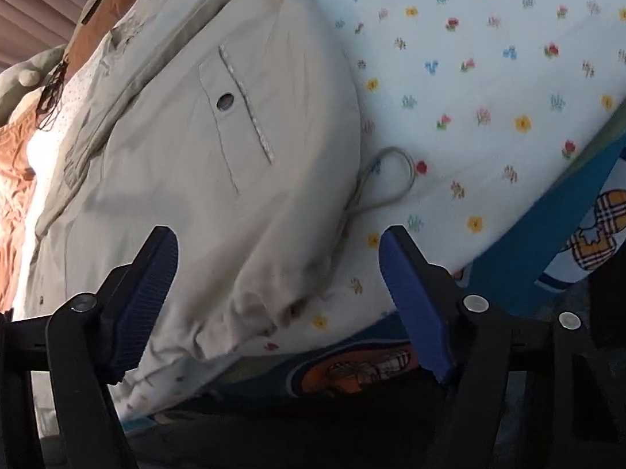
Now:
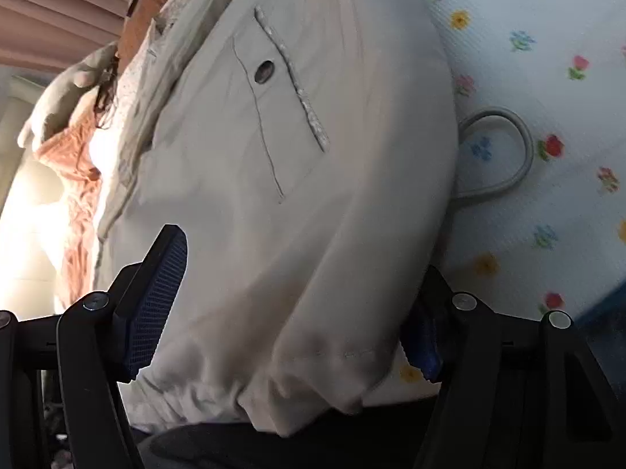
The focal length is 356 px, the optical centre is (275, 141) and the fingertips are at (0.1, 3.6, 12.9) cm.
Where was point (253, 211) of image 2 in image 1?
[210, 204]
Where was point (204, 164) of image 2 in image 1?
[167, 169]
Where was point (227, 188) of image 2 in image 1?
[188, 188]
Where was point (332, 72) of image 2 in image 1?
[283, 110]
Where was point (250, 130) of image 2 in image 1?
[211, 145]
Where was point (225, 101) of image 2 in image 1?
[189, 120]
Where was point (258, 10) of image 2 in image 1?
[223, 49]
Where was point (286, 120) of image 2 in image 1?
[243, 140]
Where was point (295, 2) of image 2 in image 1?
[256, 50]
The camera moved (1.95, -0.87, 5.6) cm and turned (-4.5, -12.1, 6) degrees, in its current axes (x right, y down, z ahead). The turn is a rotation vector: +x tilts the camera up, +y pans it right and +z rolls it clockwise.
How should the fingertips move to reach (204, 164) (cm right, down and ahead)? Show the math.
Match in image 1: (167, 169)
Lens distortion: too large to triangulate
Depth by eye ≈ 21.0 cm
Right of the camera = (x - centre x) × depth / focal length = (204 - 275) × 21.0 / 356 = -4.2 cm
Down from the camera = (y - centre y) × depth / focal length = (164 - 141) × 21.0 / 356 = 1.4 cm
Offset = (right, down, depth) - fingertips = (-4.2, 1.4, 21.0) - (0.1, 3.6, 12.9) = (-4.3, -2.2, 8.1) cm
Would closing now pinch that exact spot? no
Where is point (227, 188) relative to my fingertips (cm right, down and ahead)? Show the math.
Match in image 1: (188, 188)
Lens distortion: small
With the camera's turn undone = (188, 188) rotated by (4.5, 12.1, -6) degrees = (269, 164)
Parallax in x = 269 - 227 = 42 px
Pixels from centre = 269 - 275 = -6 px
Depth = (focal length × move right - pixels from centre × move ahead) / parallax = (356 × 1.95 - (-6) × 5.6) / 42 = (694.2 - (-33.6)) / 42 = 727.8 / 42 = 17.3 cm
Right of the camera = (x - centre x) × depth / focal length = (227 - 275) × 17.3 / 356 = -2.3 cm
Down from the camera = (y - centre y) × depth / focal length = (188 - 141) × 17.3 / 356 = 2.3 cm
Offset = (right, down, depth) - fingertips = (-2.3, 2.3, 17.3) - (0.1, 3.6, 12.9) = (-2.4, -1.3, 4.4) cm
Would closing now pinch that exact spot? no
